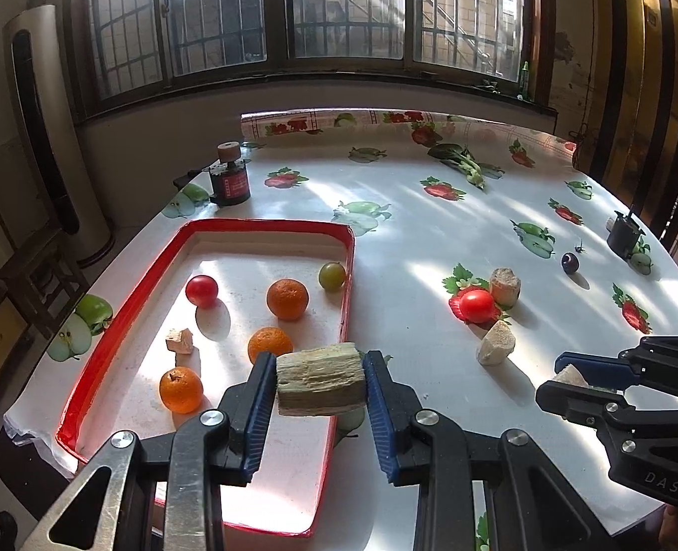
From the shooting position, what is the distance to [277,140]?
62.6 centimetres

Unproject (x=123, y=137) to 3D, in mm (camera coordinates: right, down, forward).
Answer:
(-1264, -834, 1368)

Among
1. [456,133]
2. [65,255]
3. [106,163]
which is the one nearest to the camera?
[456,133]

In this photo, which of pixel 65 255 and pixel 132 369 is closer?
pixel 132 369

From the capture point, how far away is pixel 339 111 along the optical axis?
0.578 m

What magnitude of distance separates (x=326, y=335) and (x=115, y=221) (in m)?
2.231

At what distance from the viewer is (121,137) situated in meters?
1.362

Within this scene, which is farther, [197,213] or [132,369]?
[197,213]

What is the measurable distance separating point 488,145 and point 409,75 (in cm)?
78.5

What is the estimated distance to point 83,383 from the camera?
17.5cm

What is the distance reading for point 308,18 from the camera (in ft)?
3.750

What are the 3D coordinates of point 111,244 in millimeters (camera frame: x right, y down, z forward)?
(-1523, -215, 1652)

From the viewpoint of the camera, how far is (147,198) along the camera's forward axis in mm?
1649

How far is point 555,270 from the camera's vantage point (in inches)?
13.31

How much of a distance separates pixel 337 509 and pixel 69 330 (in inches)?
11.93

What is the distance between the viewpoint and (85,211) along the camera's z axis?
1.404m

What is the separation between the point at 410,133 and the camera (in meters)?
0.651

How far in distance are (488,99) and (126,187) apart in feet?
6.995

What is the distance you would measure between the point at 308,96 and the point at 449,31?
0.819 m

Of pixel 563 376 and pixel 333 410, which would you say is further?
pixel 563 376

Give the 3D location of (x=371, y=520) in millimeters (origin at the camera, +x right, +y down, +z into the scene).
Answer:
(24, 155, 149)

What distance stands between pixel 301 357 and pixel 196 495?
70 mm

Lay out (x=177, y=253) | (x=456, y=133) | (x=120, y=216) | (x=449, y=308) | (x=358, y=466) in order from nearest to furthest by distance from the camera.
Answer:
(x=358, y=466) → (x=449, y=308) → (x=177, y=253) → (x=456, y=133) → (x=120, y=216)
